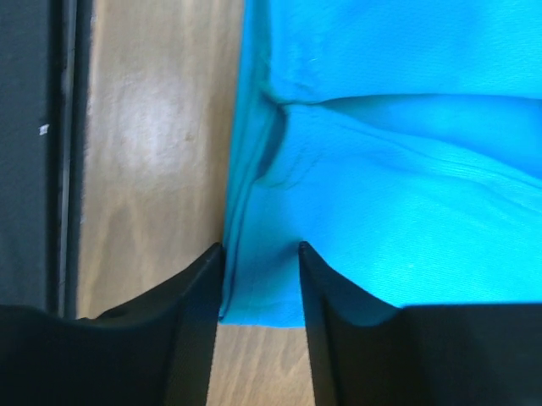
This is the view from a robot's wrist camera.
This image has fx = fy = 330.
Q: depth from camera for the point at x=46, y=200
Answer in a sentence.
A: The point at x=46, y=200 lies at roughly 13.4 centimetres from the camera.
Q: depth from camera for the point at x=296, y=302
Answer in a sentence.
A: The point at x=296, y=302 lies at roughly 15.4 centimetres from the camera.
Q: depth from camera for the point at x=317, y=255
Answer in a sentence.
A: The point at x=317, y=255 lies at roughly 12.7 centimetres from the camera.
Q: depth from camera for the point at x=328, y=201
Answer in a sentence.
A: The point at x=328, y=201 lies at roughly 13.8 centimetres from the camera.
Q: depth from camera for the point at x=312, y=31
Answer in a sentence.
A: The point at x=312, y=31 lies at roughly 11.2 centimetres from the camera.
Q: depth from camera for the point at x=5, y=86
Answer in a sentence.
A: The point at x=5, y=86 lies at roughly 11.6 centimetres from the camera.
